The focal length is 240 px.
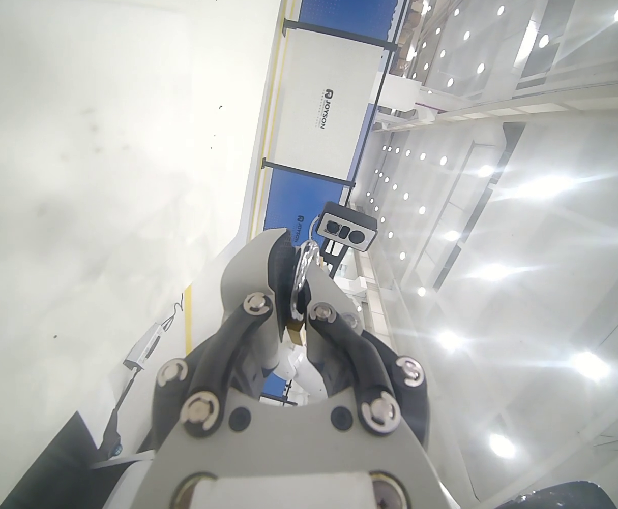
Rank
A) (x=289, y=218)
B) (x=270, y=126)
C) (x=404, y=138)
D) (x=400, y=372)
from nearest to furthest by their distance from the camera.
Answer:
(x=400, y=372) < (x=270, y=126) < (x=289, y=218) < (x=404, y=138)

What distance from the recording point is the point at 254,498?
46 millimetres

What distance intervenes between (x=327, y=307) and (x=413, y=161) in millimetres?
7315

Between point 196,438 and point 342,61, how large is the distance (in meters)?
3.132

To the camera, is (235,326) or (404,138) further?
(404,138)

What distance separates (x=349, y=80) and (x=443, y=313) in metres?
4.557

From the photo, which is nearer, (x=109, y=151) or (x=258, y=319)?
(x=258, y=319)

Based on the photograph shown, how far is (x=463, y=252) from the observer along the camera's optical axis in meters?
4.792

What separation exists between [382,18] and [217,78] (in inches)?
113.33

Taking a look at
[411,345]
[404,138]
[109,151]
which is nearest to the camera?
[109,151]

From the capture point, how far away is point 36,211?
14.9 cm

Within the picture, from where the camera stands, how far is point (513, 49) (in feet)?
12.141

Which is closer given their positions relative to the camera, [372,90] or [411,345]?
[372,90]

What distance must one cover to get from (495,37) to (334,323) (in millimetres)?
6413

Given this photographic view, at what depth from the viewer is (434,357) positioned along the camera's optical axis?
197.17 inches

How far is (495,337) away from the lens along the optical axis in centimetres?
404.4

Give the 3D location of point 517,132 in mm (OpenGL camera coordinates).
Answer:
(3606, 2099, -4079)

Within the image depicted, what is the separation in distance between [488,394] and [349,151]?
4498mm

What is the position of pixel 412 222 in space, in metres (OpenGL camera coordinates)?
(2.597, 0.800, -6.196)

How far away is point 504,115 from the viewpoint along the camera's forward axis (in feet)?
13.660

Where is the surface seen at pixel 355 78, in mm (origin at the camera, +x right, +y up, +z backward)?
(488, 1831, -2472)

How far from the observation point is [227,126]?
0.418 metres

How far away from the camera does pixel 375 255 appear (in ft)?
23.809
